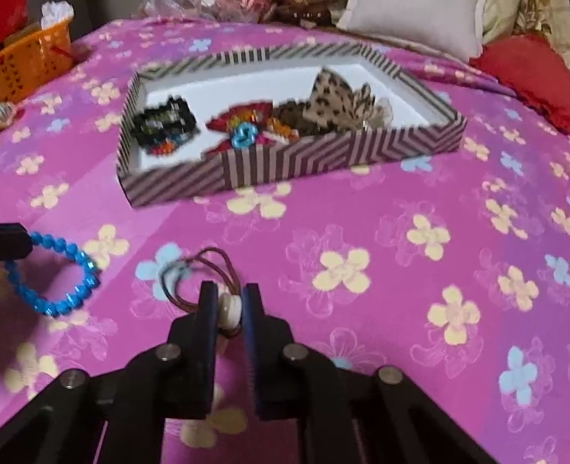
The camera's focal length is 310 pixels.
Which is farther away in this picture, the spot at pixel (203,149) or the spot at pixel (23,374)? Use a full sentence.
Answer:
Between the spot at pixel (23,374) and the spot at pixel (203,149), the one that lies farther from the camera is the spot at pixel (203,149).
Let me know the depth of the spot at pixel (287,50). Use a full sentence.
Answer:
The spot at pixel (287,50) is at a depth of 370 mm.
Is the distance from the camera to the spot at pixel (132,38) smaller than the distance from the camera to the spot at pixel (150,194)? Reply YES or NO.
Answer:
NO
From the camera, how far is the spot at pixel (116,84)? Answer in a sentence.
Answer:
The camera's distance to the spot at pixel (116,84) comes out to 347 mm.
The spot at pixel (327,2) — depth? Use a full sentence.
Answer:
In this image, the depth of the spot at pixel (327,2) is roughly 674 mm.
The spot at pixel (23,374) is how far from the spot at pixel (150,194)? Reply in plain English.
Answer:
Straight-line distance, the spot at pixel (150,194) to the spot at pixel (23,374): 162 mm.
